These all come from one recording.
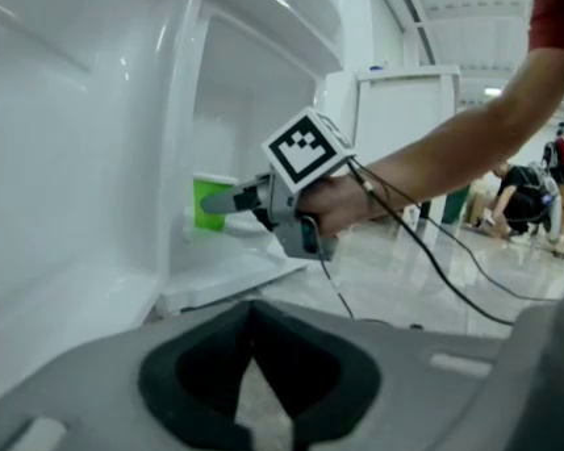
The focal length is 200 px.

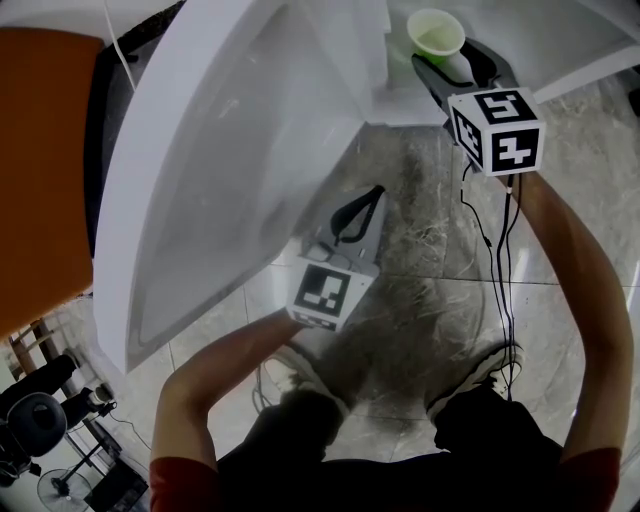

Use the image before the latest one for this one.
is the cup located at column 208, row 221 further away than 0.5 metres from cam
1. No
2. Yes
1. No
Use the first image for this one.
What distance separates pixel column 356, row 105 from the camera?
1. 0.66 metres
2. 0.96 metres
2. 0.96 metres
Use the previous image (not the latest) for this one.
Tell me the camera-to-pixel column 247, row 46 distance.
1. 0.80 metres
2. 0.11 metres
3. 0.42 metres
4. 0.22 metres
4. 0.22 metres
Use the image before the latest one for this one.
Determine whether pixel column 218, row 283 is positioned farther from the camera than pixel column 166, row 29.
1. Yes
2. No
1. Yes
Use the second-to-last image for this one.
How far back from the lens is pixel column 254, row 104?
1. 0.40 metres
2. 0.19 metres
1. 0.40 metres
